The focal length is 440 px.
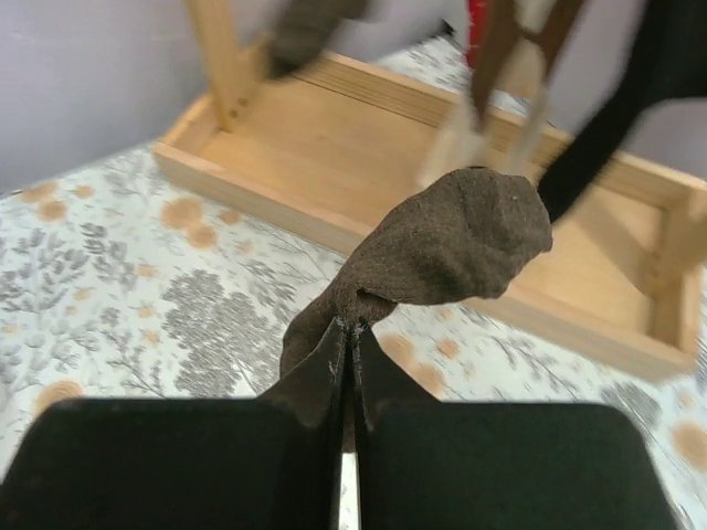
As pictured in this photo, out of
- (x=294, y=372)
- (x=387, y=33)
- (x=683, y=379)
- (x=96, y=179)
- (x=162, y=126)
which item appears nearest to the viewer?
(x=294, y=372)

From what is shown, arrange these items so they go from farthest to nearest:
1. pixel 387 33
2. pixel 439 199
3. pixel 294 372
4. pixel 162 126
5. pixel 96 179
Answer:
1. pixel 387 33
2. pixel 162 126
3. pixel 96 179
4. pixel 439 199
5. pixel 294 372

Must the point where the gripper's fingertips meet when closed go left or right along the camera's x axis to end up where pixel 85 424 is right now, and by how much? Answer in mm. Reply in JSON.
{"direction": "left", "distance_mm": 19}

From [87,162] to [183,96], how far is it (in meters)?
0.153

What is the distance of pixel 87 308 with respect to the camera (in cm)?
42.5

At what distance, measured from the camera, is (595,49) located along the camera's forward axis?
0.534 meters

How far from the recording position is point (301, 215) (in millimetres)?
454

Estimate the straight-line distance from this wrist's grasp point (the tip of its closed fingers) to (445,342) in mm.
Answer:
300

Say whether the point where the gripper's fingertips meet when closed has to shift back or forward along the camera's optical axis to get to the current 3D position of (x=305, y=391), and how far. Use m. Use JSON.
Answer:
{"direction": "back", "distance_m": 0.065}

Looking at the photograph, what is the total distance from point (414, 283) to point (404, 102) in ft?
1.536

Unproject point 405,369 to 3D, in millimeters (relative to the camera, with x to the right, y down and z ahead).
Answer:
(50, 95, 415)

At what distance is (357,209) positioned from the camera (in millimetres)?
495

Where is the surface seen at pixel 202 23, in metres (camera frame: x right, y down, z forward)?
(-0.145, -0.236, 0.411)

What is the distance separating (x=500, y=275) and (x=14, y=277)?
488 millimetres

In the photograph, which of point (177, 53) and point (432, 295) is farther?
point (177, 53)

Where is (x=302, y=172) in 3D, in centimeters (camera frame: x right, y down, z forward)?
(-6.2, -11.6, 51.7)

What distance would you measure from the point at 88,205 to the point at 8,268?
0.101 m

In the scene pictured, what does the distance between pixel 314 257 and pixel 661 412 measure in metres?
0.372

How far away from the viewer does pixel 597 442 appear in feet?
0.105

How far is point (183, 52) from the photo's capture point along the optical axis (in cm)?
53.0

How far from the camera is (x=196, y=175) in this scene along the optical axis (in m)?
0.479

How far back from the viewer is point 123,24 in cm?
47.2

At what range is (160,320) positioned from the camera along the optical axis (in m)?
0.423

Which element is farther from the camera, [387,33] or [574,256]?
[387,33]

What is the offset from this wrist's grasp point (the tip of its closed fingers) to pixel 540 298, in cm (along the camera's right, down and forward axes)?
(17.9, 0.8, 26.3)

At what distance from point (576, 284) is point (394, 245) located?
1.295 feet

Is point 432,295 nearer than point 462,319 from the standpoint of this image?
Yes
